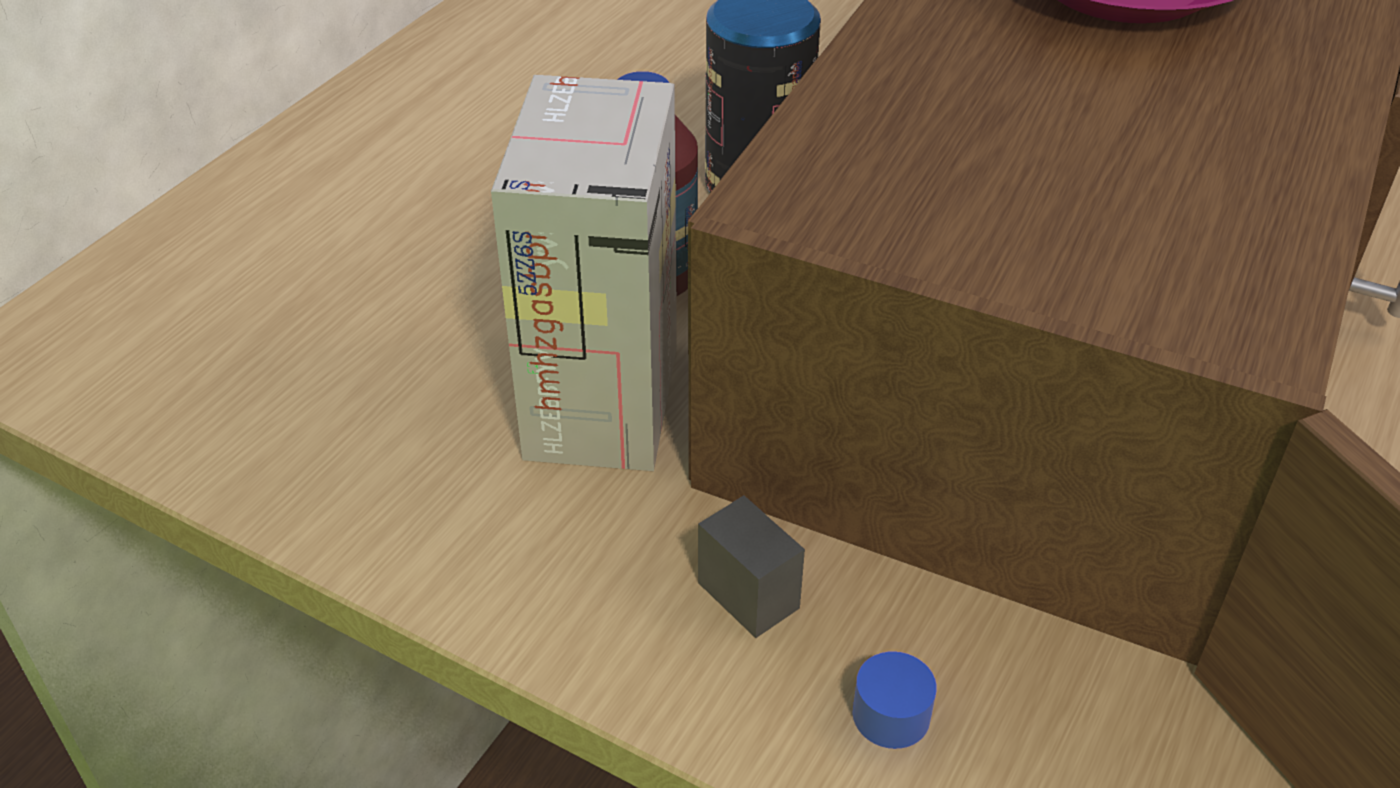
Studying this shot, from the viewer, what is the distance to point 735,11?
2.701 ft

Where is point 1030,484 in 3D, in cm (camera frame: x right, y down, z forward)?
(14.2, 3.9, 61.7)

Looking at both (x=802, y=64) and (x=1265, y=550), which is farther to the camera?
(x=802, y=64)

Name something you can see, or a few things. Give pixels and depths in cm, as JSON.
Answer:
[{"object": "cylinder", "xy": [894, 699], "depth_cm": 60.2}, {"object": "block", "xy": [750, 566], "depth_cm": 62.9}]

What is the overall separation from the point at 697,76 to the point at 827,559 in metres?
0.44

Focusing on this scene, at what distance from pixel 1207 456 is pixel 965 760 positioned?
0.16m

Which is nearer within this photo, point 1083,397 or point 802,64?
point 1083,397

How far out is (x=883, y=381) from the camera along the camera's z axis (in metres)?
0.62

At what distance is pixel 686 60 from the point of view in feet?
3.34

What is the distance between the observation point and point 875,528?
0.68 meters

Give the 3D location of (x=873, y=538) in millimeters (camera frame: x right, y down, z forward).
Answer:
(83, 69, 684)

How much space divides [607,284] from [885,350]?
131 mm

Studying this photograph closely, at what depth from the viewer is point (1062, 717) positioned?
24.53 inches

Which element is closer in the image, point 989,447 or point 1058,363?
point 1058,363

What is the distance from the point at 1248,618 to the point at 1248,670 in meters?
0.03

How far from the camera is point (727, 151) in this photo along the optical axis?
33.81 inches

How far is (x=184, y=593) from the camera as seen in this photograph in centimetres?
105.7

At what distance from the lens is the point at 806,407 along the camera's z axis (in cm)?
64.7
